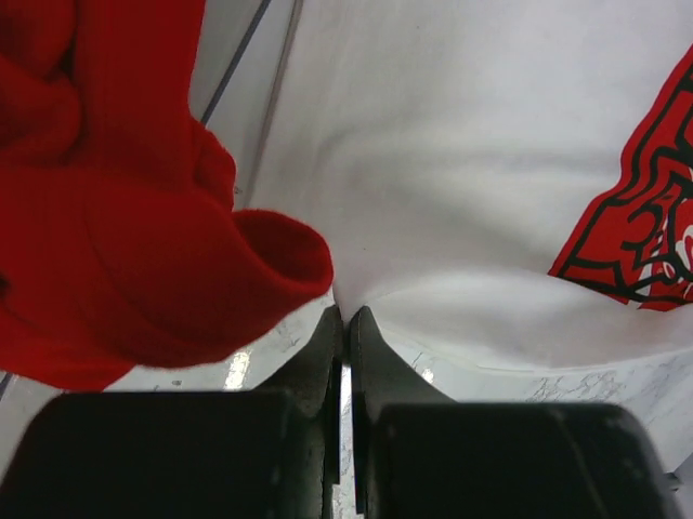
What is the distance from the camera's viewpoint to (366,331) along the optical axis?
0.11 meters

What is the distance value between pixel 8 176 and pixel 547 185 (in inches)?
10.51

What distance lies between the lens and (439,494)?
29 mm

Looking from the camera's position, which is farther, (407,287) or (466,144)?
(407,287)

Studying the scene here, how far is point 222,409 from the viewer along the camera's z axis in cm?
3.3

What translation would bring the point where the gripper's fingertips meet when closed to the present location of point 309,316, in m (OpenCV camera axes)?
(-0.024, 0.014, 0.105)

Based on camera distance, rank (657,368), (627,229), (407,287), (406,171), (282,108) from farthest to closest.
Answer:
(657,368) → (627,229) → (407,287) → (406,171) → (282,108)

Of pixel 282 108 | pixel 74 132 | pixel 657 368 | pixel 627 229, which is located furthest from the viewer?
pixel 657 368

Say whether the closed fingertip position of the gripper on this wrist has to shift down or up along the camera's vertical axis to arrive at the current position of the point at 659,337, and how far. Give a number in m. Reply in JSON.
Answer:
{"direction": "down", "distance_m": 0.050}

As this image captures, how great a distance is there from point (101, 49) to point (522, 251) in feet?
0.87

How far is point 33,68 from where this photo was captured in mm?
78

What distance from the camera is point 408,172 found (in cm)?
22.7

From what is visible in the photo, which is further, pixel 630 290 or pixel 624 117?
pixel 630 290

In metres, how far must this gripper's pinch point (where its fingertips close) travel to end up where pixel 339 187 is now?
0.09

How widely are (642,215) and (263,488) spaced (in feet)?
1.17

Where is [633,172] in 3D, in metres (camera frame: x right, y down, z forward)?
(0.190, -0.060, 0.284)

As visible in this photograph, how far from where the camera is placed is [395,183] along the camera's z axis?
22.8 cm

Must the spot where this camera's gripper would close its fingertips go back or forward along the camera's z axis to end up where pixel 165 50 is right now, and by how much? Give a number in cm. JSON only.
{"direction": "back", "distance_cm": 6.6}

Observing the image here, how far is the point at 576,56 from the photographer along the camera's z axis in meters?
0.23

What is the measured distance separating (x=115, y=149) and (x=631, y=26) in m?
0.27

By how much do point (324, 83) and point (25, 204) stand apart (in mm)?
145

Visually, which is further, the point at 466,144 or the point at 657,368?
the point at 657,368

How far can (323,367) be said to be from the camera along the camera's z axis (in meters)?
0.09

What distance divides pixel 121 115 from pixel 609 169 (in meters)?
0.29

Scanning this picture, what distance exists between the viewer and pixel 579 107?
24.2 cm

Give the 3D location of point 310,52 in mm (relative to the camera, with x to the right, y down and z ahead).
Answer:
(-18, -90, 181)

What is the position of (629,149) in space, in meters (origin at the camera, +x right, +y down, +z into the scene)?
(0.180, -0.072, 0.272)
